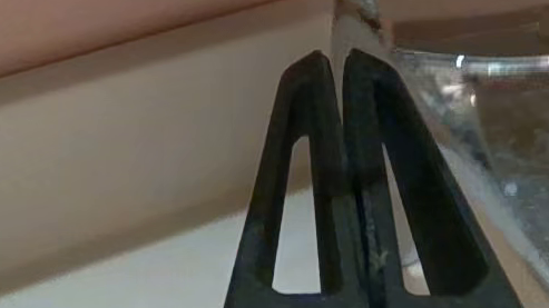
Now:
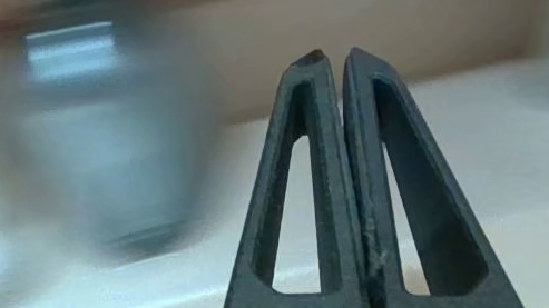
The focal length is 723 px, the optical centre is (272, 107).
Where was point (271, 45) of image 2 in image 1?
out of view
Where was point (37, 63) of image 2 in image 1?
out of view
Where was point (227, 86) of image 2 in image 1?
out of view
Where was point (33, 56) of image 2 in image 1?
out of view
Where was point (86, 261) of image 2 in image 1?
out of view
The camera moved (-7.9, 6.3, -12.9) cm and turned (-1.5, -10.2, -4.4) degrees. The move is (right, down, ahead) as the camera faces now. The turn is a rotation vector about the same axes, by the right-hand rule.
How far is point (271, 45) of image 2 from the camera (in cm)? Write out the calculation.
Same point in image 1: out of view, so can't triangulate
Depth ≈ 40.2 cm
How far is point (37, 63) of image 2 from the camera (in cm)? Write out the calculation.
Same point in image 1: out of view, so can't triangulate
Depth ≈ 29.1 cm
